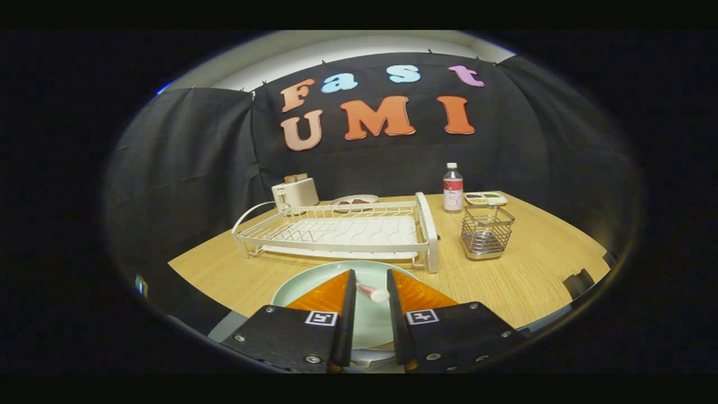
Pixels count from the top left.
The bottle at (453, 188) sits 52cm from the camera.
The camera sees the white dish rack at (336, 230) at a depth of 55cm.
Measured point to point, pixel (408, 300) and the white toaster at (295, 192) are 74cm apart.
